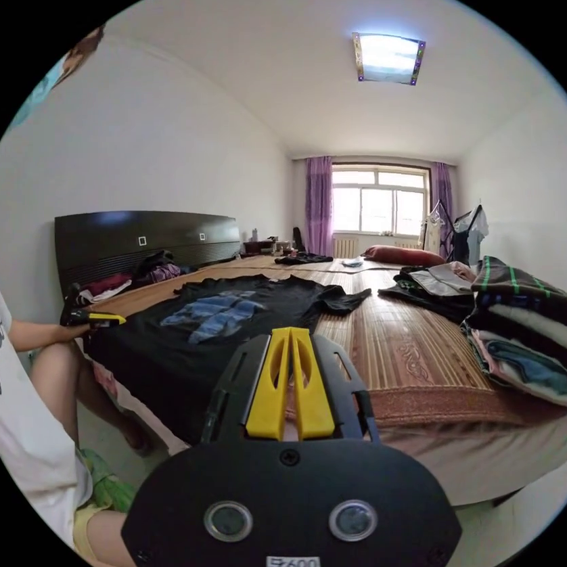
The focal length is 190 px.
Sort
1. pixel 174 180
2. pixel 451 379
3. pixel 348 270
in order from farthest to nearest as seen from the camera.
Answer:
pixel 174 180 → pixel 348 270 → pixel 451 379

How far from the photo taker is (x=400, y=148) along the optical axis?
12.212 ft

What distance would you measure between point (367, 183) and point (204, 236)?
4.88 m

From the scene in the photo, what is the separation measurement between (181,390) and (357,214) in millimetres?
5849

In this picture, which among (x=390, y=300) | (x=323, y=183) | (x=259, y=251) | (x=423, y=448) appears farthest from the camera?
(x=323, y=183)

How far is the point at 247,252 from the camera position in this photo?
3.28 meters

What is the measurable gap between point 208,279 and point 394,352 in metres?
1.14

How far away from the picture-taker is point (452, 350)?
307mm

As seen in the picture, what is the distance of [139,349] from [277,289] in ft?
2.31

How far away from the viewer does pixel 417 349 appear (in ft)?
1.08

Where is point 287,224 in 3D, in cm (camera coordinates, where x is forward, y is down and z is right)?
(504.5, -160.3, 9.3)

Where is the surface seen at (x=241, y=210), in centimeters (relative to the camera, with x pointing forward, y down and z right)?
(318.3, -128.9, -73.9)

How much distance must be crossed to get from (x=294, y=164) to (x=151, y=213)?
4969mm

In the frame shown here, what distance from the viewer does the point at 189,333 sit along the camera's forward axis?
532 mm

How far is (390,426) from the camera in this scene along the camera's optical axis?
7.22 inches

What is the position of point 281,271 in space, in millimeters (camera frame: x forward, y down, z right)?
(1468, -92, -13)

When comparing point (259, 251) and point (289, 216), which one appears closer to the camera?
point (259, 251)

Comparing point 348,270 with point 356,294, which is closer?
point 356,294

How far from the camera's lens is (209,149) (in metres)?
2.35

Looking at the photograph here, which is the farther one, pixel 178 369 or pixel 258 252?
pixel 258 252

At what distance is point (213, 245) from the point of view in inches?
98.69

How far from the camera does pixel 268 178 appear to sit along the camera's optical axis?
402.7cm

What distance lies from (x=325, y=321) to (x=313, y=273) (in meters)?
0.82
